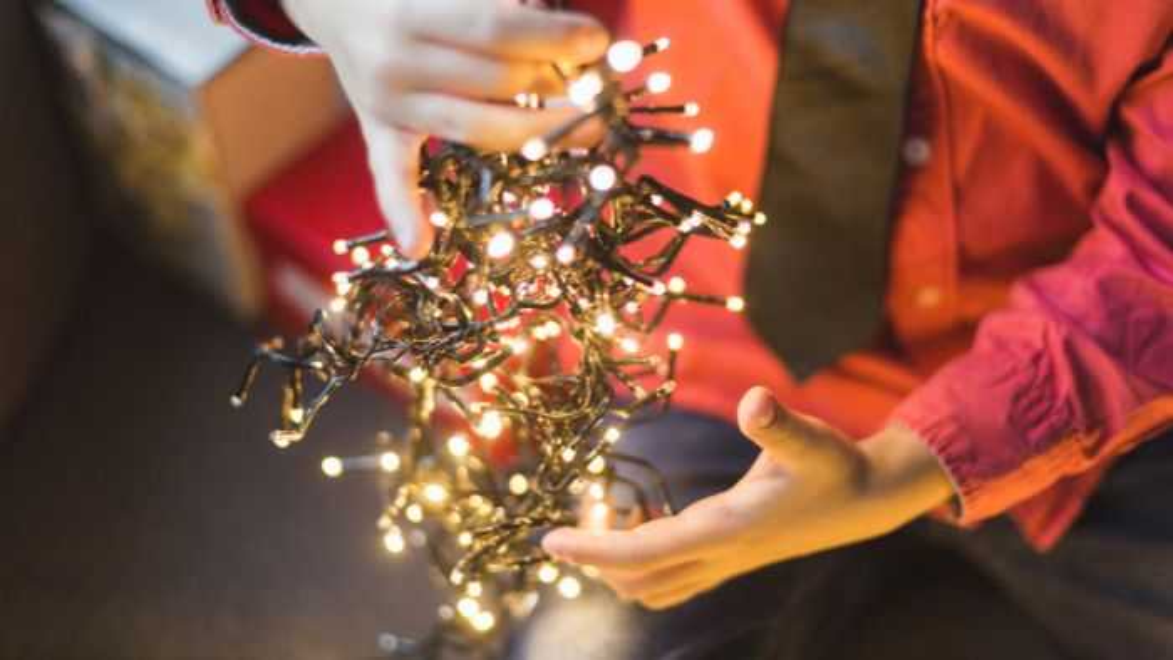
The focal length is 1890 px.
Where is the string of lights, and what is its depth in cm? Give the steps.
Position in the image: (518, 345)
Endpoints: (392, 652), (639, 44)
Size in the image = sqrt((639 - 392)^2 + (652 - 44)^2) = 656 px
True size: about 28.0 cm
Depth = focal length * true size / size in the image = 1890 * 28.0 / 656 = 80.7 cm
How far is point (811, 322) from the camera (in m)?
1.03
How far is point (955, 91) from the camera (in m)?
0.94
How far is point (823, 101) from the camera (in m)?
0.95
